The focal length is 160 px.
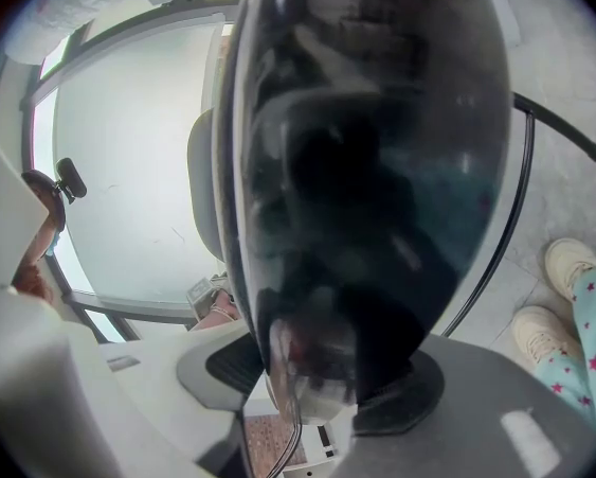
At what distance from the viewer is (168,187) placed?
2.051 feet

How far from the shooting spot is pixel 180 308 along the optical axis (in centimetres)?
85.8

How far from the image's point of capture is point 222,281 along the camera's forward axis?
0.35 metres

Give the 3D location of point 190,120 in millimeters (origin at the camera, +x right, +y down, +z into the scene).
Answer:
(-470, -505, 529)

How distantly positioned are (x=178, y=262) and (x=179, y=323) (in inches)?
16.50

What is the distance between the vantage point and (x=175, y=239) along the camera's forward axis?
731 mm

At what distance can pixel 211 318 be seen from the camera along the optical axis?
31.1 cm

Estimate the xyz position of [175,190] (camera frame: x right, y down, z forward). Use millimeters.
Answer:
(-573, -225, 639)

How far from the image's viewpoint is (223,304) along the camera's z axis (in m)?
0.32

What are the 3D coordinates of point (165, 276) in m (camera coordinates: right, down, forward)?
(-0.788, 0.216, 0.801)

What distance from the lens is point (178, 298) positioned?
880 mm

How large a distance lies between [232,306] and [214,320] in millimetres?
53

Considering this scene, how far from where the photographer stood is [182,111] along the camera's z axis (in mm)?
505

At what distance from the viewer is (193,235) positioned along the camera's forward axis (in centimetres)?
74.5
